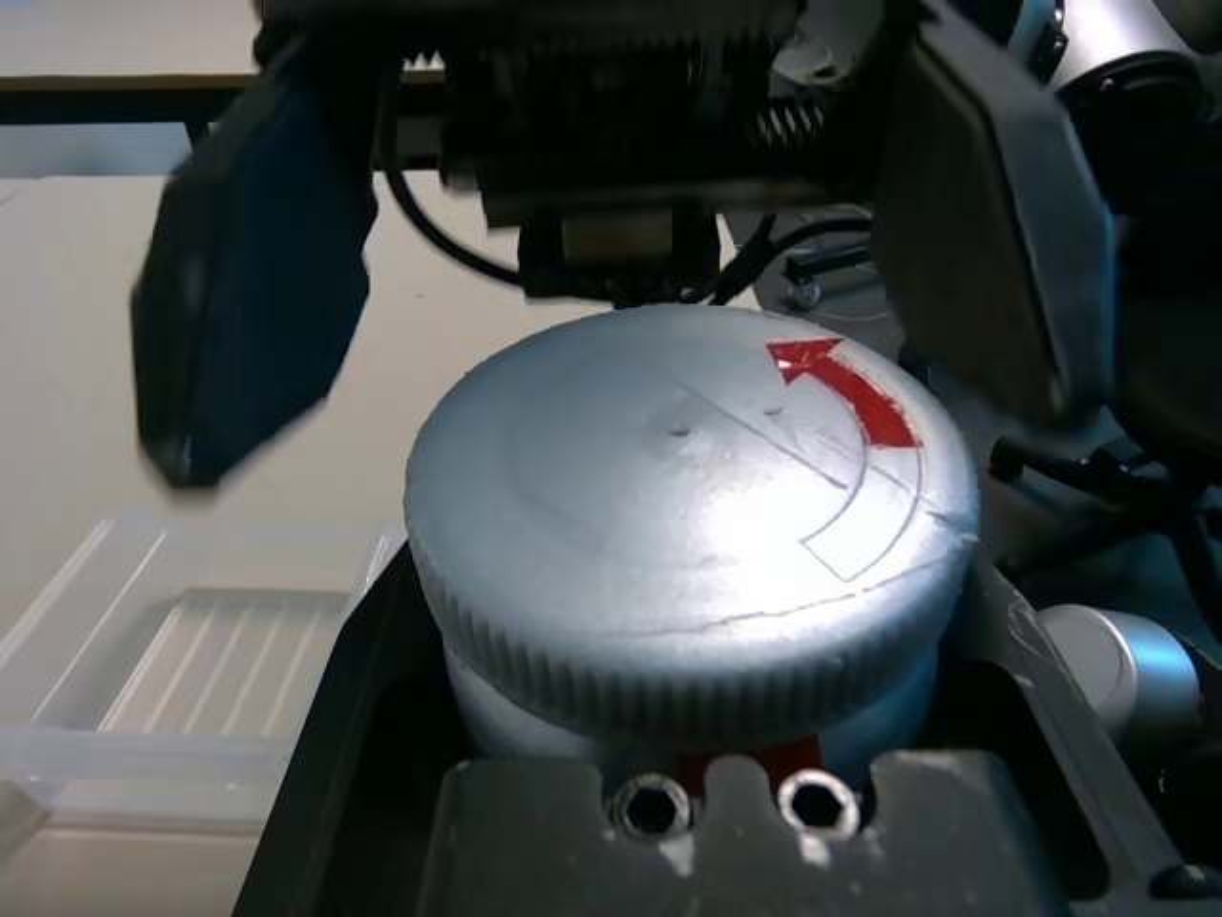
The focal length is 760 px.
[request] To tow the curved red arrow @ (799,358) toward the nearer side edge of the picture, do you pull it left?
[reply] no
[request] Measuring sideways from the curved red arrow @ (799,358), which edge of the frame, left or right, could a ruler reach only in the longest distance?
[reply] left
